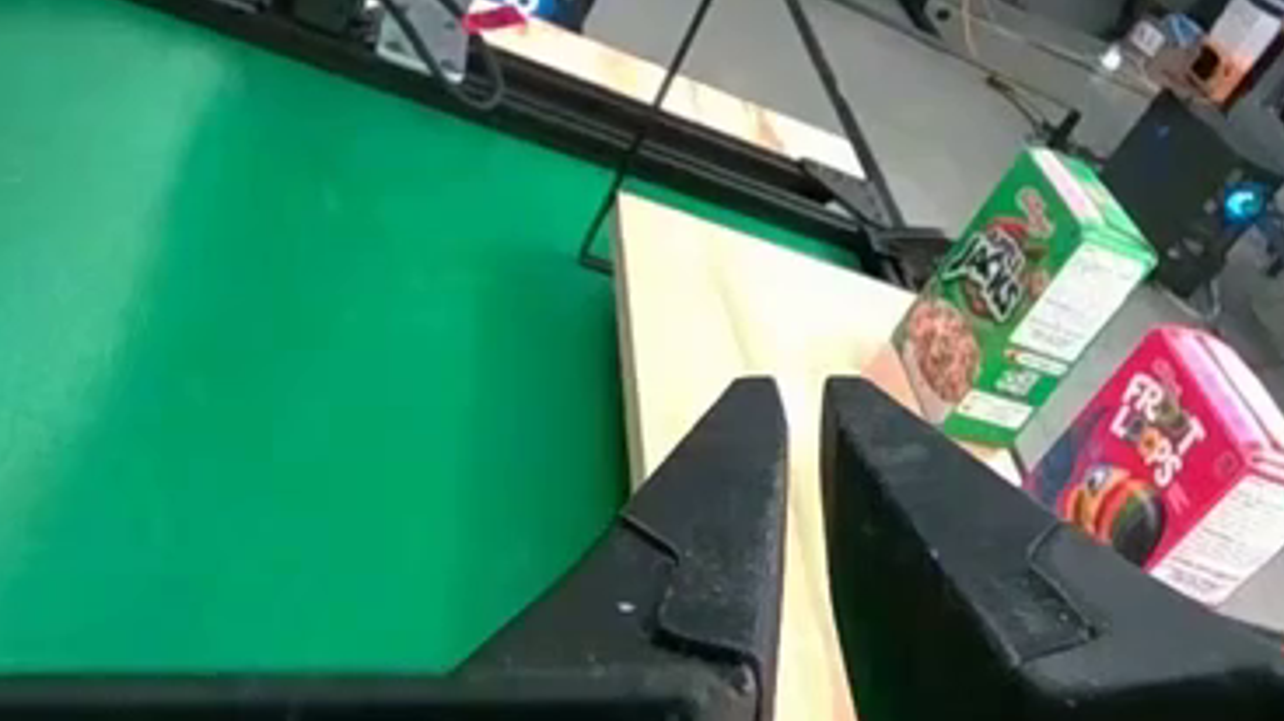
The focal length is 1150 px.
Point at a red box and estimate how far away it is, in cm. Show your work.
Pixel: (1184, 474)
Endpoints: (1100, 394), (1279, 550)
Size in pixels = √((1279 − 1100)² + (550 − 394)²) = 237 px
Real size ≈ 8.0 cm
Depth = focal length × real size ÷ size in pixels = 1150 × 8.0 ÷ 237 = 38.8 cm
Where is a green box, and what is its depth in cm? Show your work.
Pixel: (1051, 257)
Endpoints: (954, 250), (1082, 352)
Size in pixels = √((1082 − 954)² + (352 − 250)²) = 164 px
Real size ≈ 7.5 cm
Depth = focal length × real size ÷ size in pixels = 1150 × 7.5 ÷ 164 = 52.6 cm
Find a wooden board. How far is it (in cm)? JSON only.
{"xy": [739, 309], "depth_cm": 54.0}
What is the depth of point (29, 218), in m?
0.436
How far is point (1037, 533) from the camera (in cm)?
7.4
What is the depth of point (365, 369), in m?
0.452
